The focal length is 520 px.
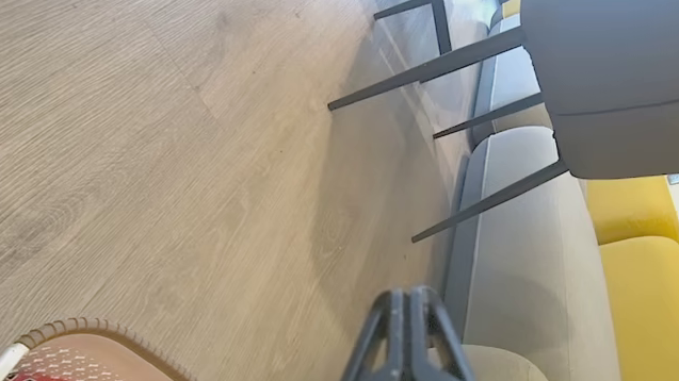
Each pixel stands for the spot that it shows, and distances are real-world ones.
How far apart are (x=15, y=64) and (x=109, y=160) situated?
12.8 centimetres

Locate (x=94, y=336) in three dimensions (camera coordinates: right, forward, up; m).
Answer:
(-0.181, 0.409, -0.110)

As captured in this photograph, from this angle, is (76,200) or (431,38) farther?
(431,38)

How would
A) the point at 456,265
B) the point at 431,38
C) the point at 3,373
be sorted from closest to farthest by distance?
the point at 3,373 < the point at 456,265 < the point at 431,38

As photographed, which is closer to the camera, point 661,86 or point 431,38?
point 661,86

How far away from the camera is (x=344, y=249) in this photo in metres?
1.016

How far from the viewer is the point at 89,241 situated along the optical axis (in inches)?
23.30

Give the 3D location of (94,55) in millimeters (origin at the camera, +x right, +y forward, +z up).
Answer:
(-287, 682, 158)

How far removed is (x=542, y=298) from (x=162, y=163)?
82.3 centimetres

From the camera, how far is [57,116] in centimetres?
61.2

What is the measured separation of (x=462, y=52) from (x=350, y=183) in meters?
0.352

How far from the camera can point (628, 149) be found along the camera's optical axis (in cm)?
98.5

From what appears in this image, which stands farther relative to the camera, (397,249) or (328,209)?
(397,249)

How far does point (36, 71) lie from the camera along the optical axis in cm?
61.0

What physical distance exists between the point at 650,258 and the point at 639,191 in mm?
418

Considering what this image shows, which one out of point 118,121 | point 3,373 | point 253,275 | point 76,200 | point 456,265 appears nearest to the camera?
point 3,373

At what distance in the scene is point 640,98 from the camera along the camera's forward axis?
901mm

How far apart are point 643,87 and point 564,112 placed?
0.498 ft

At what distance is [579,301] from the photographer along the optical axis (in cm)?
113.1

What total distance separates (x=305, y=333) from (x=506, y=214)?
31.16 inches

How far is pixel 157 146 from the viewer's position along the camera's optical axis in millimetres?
714

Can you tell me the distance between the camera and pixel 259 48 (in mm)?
987

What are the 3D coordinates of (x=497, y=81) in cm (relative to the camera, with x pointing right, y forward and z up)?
(66.8, 219.2, 46.6)
